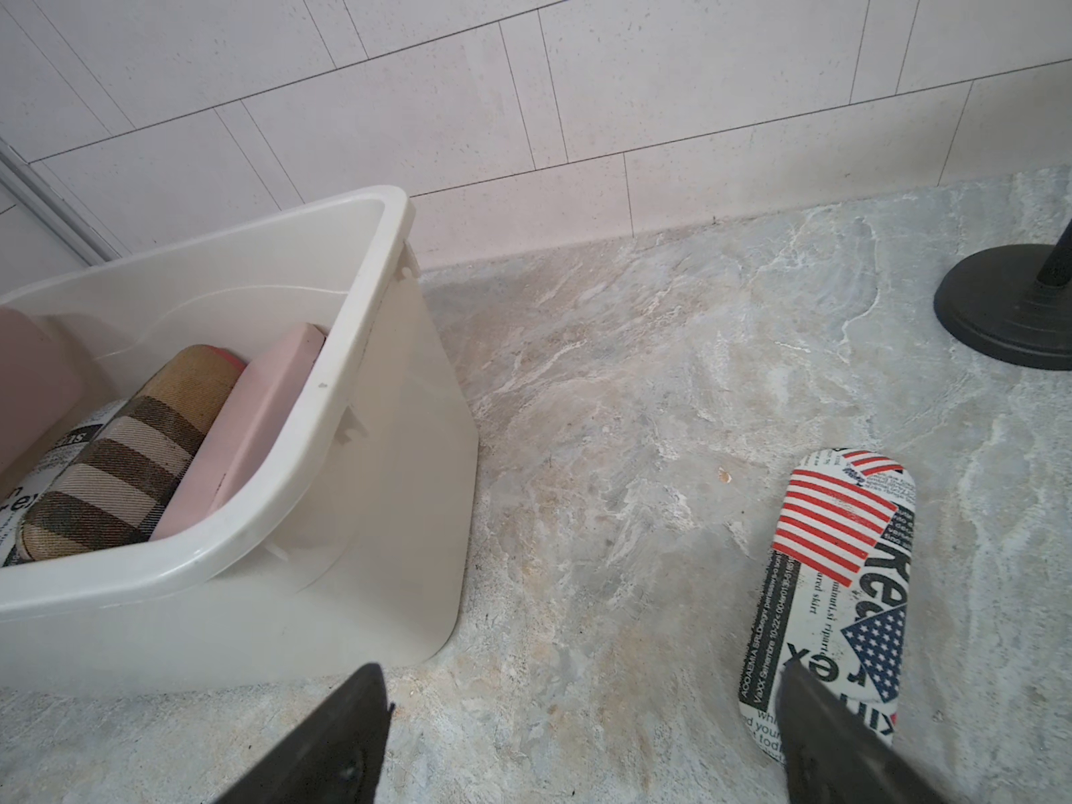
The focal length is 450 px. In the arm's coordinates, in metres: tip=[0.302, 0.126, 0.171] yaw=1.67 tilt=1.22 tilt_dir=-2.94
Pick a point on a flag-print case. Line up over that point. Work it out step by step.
Flag-print case: at (835, 578)
Going straight down, the gripper lands at: (660, 788)
Offset right in the picture ~ 0.094 m
Offset up in the picture ~ 0.070 m
Picture right, in the arm's axes = (cos(yaw), sin(yaw)) = (cos(1.67), sin(1.67)) = (-0.099, 0.995)
Picture up, in the arm's axes = (-sin(yaw), cos(yaw)) = (-0.995, -0.099)
Move = offset right * picture right + offset up * picture up = 0.094 * (-0.099, 0.995) + 0.070 * (-0.995, -0.099) = (-0.079, 0.087) m
Target = tip + move = (0.302, 0.126) + (-0.079, 0.087) = (0.223, 0.213) m
Length of the move = sqrt((-0.079)**2 + 0.087**2) = 0.118 m
Lined up before the move (within 0.02 m)? 0.118 >= 0.02, so no
